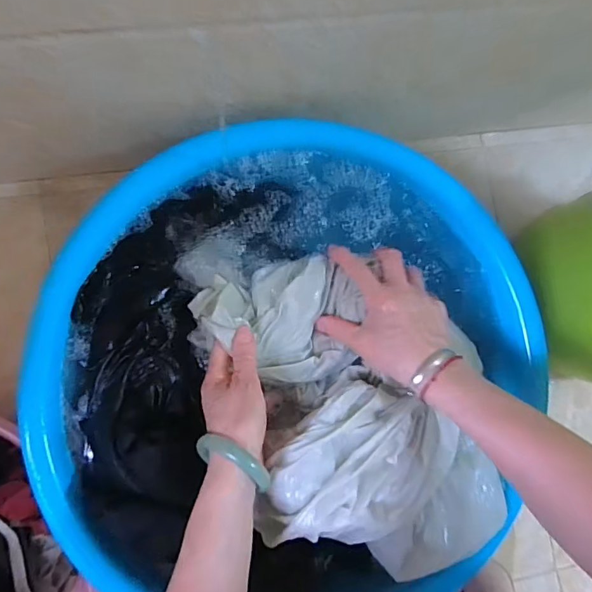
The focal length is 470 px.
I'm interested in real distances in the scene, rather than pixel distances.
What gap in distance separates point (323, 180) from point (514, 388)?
301 millimetres

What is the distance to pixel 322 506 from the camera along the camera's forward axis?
381 mm

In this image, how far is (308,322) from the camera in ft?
1.527

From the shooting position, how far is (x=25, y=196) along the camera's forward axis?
1.950 ft

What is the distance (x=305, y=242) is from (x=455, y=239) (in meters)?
0.160

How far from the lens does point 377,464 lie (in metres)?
0.402

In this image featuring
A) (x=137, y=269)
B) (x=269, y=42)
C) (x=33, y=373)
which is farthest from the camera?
(x=137, y=269)

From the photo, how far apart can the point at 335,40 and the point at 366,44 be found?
0.030 meters

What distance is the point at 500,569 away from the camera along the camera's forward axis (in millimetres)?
583

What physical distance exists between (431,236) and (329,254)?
10.9 centimetres

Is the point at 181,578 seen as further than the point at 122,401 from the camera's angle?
No

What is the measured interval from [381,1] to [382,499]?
39.2 cm

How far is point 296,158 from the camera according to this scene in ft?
1.518

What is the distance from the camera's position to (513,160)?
673 millimetres

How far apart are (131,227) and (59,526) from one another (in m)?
0.271

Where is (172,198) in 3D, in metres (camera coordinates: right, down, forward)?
(-0.121, -0.096, 0.456)

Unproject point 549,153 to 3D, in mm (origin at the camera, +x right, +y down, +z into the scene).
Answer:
(373, -209, 675)

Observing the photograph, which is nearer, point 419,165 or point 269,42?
point 269,42

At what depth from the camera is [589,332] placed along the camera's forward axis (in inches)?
19.90

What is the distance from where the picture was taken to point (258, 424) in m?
0.388

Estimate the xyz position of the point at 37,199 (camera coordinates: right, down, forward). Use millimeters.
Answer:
(-335, -125, 600)

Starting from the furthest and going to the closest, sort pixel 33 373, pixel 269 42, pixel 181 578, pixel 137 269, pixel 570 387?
pixel 570 387 → pixel 137 269 → pixel 33 373 → pixel 269 42 → pixel 181 578

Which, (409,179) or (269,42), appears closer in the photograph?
(269,42)
